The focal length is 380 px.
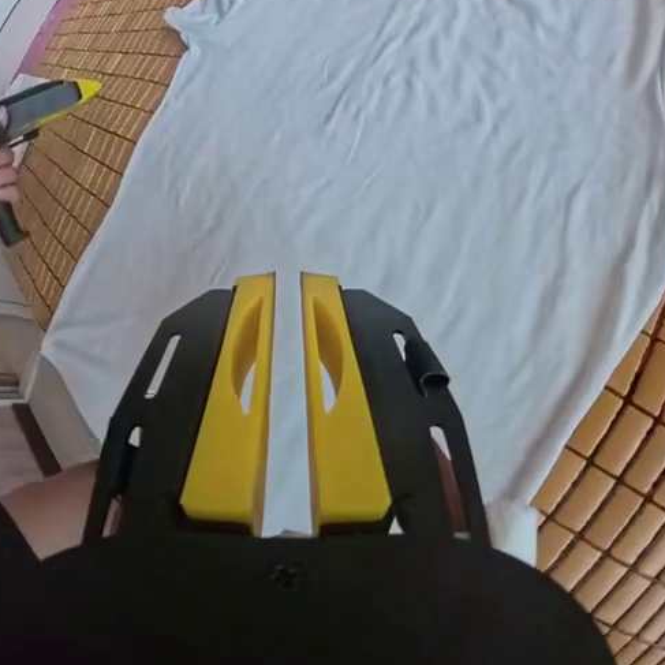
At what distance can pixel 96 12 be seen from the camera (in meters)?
0.479

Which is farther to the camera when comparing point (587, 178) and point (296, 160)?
point (296, 160)

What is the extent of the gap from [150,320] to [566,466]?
0.343 meters

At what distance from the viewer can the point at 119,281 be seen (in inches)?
13.93

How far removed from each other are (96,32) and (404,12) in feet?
1.941

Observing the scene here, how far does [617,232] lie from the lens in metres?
0.191

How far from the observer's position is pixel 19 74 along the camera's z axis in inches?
24.04

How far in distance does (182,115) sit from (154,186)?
82mm

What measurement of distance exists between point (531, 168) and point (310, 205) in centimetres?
15.7

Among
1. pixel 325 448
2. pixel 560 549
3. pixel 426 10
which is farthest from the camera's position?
pixel 426 10

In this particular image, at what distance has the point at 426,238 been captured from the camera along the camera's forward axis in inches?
9.42

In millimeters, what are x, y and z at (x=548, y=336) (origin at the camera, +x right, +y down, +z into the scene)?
(126, 5, 208)

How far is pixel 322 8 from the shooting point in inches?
10.98

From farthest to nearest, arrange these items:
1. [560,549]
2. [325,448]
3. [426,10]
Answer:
1. [426,10]
2. [560,549]
3. [325,448]

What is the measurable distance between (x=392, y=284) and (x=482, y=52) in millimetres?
189

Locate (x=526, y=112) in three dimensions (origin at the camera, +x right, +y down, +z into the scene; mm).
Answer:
(135, -141, 214)

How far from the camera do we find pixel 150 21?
38.9 cm

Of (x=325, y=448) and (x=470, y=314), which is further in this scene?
(x=470, y=314)

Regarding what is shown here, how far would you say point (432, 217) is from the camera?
0.780 feet

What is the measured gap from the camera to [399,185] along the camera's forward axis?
24.8 centimetres

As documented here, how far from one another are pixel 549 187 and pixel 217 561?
0.251m

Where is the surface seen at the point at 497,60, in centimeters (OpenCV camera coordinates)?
(12.7, -19.0, 22.2)

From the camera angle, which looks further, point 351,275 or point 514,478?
point 351,275
